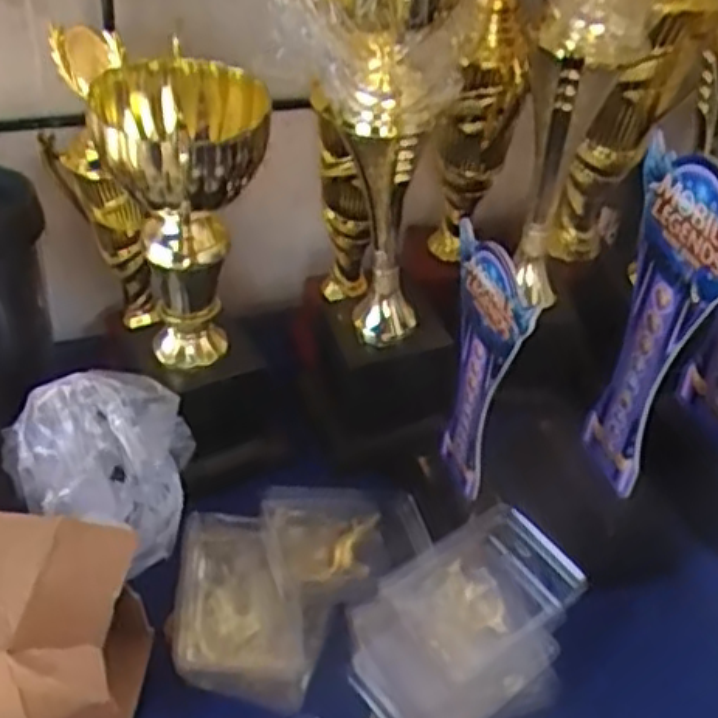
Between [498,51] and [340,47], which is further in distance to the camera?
[498,51]

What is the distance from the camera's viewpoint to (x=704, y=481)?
23.46 inches

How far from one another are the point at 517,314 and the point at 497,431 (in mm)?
221

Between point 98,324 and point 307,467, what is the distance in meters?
0.22

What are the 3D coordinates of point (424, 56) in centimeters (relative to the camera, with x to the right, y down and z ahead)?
(3.4, -15.8, 46.7)

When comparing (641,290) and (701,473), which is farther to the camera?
(701,473)

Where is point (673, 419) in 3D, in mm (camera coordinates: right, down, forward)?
(218, 42, 623)

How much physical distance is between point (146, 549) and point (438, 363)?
22.8cm

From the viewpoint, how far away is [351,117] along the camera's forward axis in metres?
0.49

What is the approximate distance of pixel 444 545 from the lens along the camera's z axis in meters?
0.51

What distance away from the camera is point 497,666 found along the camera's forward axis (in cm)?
47.5

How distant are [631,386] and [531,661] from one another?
0.554 ft

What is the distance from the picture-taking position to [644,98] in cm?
62.2

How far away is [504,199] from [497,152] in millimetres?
88

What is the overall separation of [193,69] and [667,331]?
11.93 inches

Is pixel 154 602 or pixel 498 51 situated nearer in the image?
pixel 154 602

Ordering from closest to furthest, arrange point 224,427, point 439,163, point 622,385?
point 622,385 → point 224,427 → point 439,163

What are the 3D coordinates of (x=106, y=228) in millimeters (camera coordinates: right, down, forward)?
(-172, -88, 606)

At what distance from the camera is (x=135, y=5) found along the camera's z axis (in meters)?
0.59

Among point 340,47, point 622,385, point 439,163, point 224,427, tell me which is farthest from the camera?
point 439,163

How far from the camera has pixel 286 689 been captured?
1.618ft

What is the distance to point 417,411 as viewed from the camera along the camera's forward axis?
62.4cm

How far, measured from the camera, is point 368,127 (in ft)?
1.62
